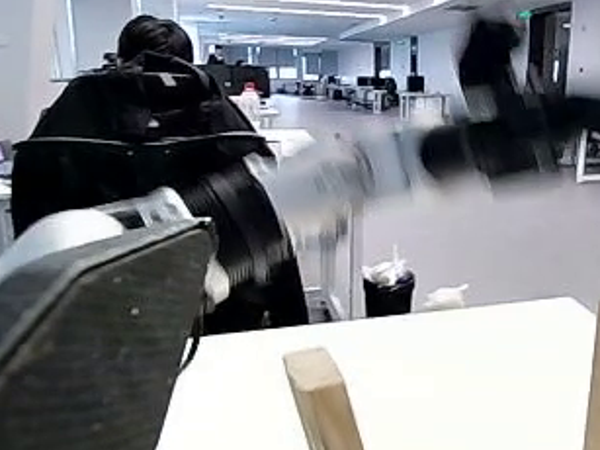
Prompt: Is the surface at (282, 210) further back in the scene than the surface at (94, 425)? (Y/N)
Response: Y

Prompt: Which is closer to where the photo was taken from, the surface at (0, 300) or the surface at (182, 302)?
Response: The surface at (0, 300)

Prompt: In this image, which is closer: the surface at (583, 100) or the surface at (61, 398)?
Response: The surface at (61, 398)

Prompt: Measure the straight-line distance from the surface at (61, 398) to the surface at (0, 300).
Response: ~12 mm

